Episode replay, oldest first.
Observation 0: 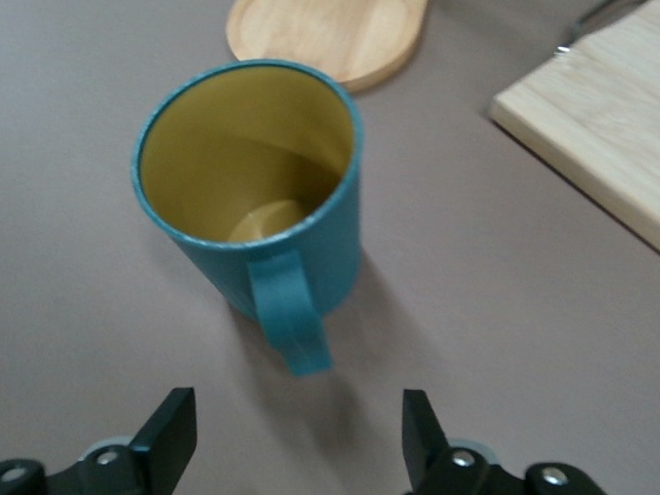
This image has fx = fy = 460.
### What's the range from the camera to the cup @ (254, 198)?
about 24.9 centimeters

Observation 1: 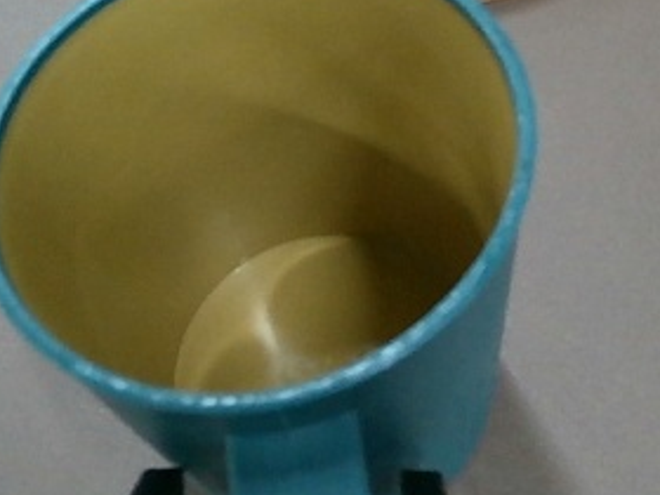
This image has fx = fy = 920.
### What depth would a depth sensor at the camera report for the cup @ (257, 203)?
about 21.0 centimeters

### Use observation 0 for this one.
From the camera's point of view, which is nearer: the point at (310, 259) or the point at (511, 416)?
the point at (310, 259)

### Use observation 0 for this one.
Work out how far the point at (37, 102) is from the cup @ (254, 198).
about 19.8 centimeters

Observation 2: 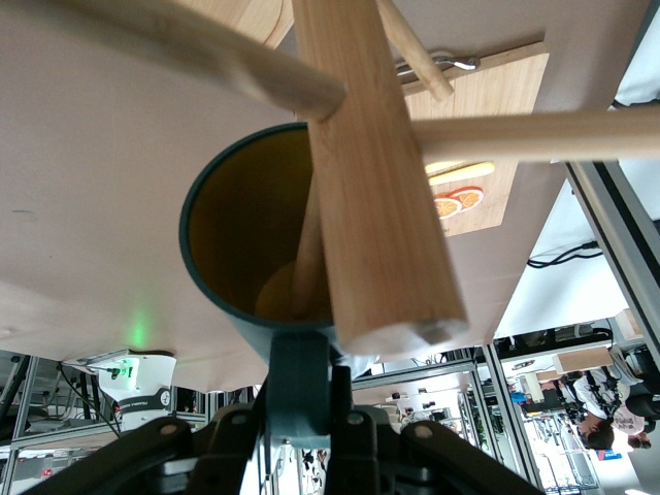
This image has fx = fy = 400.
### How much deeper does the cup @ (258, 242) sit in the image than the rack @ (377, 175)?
about 10.1 centimeters

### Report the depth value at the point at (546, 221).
about 68.9 centimeters

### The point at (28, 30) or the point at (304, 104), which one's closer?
the point at (304, 104)

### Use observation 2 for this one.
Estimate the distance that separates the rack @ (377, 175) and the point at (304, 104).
about 2.1 centimeters

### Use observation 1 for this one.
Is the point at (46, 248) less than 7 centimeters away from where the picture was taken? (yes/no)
no

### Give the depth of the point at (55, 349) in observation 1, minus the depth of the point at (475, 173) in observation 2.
-37.8 centimeters

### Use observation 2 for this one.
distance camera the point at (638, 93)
about 44.3 centimeters

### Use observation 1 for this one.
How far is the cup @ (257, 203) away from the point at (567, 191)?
about 8.1 centimeters

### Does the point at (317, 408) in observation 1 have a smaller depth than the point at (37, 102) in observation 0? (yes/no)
yes

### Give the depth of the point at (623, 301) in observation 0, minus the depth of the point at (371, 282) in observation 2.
15.2 centimeters

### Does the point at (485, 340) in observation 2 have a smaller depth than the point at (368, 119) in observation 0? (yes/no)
no

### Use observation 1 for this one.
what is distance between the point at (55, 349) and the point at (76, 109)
about 5.1 centimeters

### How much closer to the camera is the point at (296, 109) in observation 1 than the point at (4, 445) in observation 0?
2.8 centimeters

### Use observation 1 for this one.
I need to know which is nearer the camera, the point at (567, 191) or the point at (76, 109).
the point at (76, 109)

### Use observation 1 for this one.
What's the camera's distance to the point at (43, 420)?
about 22.0 centimeters

